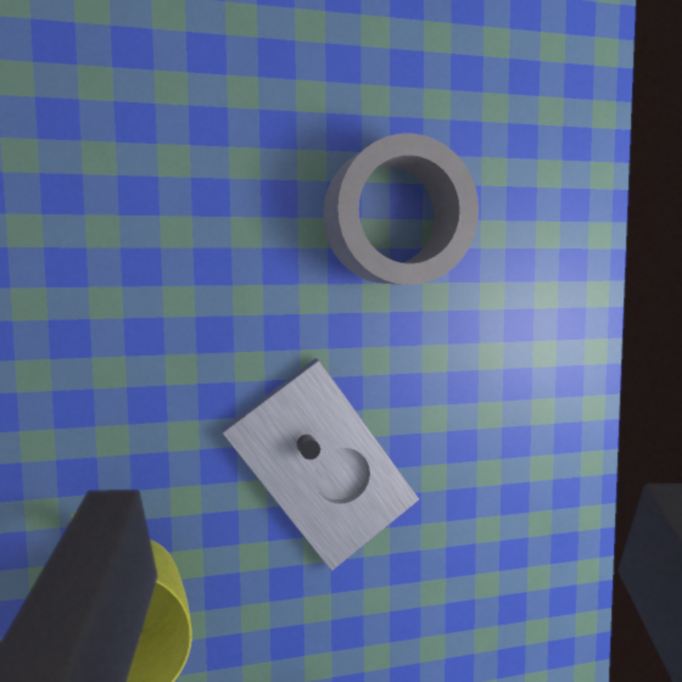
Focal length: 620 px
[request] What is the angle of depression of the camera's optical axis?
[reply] 75°
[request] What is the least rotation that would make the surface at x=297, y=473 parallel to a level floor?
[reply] 0°
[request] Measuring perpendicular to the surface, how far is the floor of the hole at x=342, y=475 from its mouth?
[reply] 10 millimeters
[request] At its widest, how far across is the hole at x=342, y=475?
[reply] 45 millimeters
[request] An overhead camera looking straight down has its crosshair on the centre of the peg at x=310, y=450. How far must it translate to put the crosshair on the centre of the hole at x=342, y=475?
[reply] 40 millimeters
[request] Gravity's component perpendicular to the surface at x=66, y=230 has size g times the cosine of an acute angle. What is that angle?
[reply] 0°
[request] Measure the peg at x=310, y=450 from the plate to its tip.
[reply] 18 millimeters
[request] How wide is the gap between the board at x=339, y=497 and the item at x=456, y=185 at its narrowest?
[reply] 72 millimeters
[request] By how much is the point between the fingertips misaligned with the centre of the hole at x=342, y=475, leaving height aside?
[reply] 134 millimeters
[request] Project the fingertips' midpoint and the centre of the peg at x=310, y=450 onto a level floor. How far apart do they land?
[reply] 95 millimeters
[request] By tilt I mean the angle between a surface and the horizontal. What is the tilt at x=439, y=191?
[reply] 90°
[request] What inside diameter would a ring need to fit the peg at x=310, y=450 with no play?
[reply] 15 millimeters
